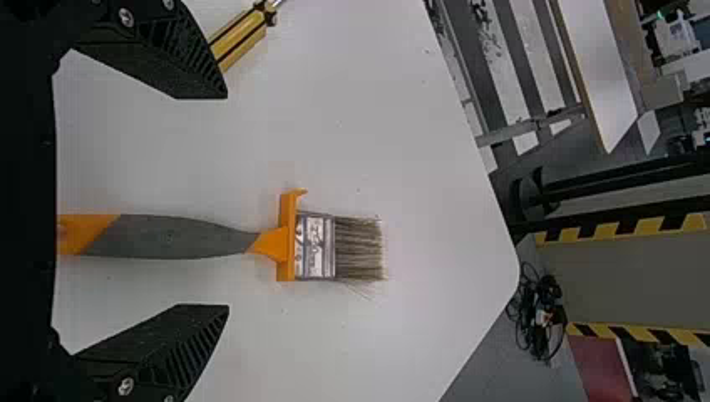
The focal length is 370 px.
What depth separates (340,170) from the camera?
0.31 metres

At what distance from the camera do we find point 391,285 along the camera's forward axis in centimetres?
33.1

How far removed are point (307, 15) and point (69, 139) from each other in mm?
213

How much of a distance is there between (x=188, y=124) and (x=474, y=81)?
7.130ft

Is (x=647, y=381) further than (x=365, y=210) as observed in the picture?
Yes

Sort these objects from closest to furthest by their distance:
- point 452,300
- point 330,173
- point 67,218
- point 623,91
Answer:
point 67,218, point 330,173, point 452,300, point 623,91

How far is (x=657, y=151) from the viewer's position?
620.4 centimetres

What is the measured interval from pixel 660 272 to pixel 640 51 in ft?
19.10

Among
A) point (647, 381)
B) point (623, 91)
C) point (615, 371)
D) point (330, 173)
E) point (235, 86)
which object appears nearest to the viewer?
point (235, 86)

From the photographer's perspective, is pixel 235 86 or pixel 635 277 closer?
pixel 235 86

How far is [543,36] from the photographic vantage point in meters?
3.10

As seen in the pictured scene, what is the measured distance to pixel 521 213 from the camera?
2245 mm

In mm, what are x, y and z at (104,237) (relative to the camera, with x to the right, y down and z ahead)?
(-132, 19, 186)

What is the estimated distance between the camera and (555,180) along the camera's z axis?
270.1 centimetres

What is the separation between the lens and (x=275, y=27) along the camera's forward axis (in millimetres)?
296

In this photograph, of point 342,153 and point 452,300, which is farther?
point 452,300

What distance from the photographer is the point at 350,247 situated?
0.29 meters

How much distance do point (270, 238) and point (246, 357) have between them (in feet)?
0.26

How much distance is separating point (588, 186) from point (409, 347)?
208.1 centimetres

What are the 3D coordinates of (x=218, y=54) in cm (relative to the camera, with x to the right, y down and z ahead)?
(-9.2, -9.4, 23.5)

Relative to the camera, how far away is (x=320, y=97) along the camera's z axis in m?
0.32

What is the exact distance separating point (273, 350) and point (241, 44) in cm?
21.2

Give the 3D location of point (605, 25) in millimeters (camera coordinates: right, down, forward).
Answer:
(812, -577, 1196)
